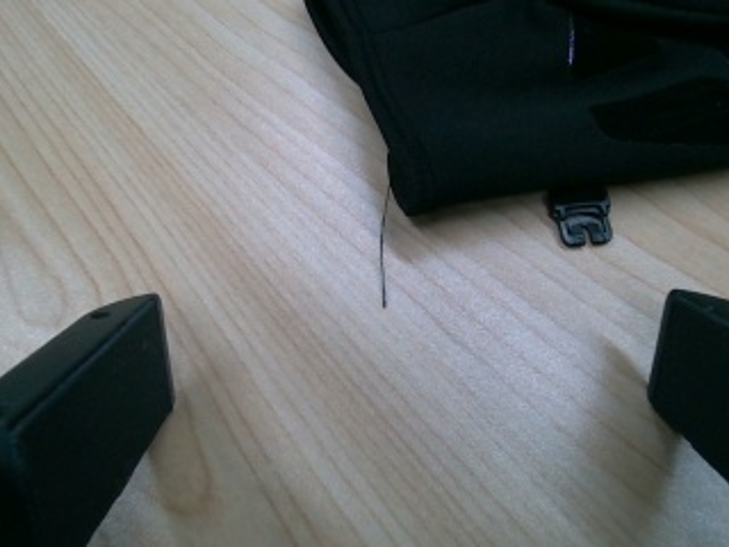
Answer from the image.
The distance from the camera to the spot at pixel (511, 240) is 11.3 centimeters.
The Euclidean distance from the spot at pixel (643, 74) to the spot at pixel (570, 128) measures 3.1 centimeters.
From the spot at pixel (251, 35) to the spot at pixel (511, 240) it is 9.6 centimeters.
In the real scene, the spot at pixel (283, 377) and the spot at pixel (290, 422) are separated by 0.9 centimeters, point to point.
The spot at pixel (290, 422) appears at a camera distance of 9.4 centimeters.
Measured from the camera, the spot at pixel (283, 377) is 9.8 centimeters away.
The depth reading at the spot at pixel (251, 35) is 14.4 centimeters.
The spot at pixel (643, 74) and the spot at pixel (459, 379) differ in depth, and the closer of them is the spot at pixel (459, 379).
